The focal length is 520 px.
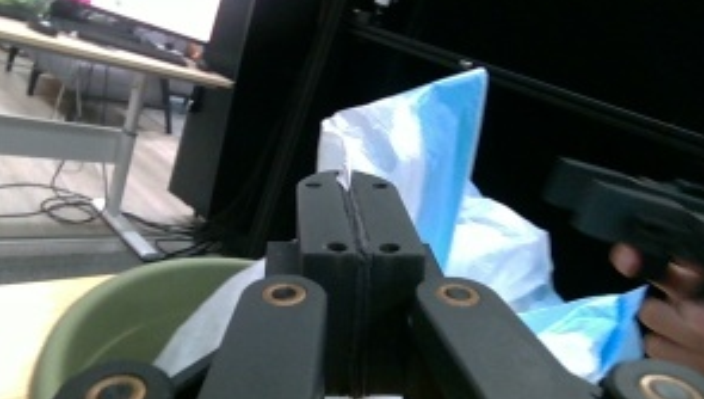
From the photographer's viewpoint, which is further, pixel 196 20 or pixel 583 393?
pixel 196 20

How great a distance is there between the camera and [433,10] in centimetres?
156.6

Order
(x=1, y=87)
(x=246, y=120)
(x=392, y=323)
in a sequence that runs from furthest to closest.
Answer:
(x=1, y=87) > (x=246, y=120) > (x=392, y=323)

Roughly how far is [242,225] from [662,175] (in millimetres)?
1353

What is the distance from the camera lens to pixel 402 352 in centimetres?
9.0

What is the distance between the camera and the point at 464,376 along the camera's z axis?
0.06 meters

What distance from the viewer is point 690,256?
25.0 centimetres

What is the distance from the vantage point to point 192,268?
271 mm

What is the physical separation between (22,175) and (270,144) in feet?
3.96

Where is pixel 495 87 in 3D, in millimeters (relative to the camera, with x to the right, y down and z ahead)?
(365, -286, 1387)

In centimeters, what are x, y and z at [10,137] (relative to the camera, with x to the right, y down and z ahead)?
(-116.4, -21.3, 168.3)

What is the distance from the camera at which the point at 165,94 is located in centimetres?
365.2

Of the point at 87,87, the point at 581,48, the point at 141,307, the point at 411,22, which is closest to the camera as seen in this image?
the point at 141,307

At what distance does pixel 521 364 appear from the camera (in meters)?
0.06

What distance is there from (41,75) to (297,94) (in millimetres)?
2629

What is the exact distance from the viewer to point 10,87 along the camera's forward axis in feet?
10.89

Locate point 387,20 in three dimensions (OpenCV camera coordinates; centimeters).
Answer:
(10.3, -53.4, 160.1)

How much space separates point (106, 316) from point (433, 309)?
192 mm

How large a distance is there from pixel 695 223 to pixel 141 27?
192.8 cm

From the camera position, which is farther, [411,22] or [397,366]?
[411,22]

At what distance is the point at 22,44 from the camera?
1.28 metres

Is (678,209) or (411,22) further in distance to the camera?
(411,22)

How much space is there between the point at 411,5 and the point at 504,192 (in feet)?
2.13
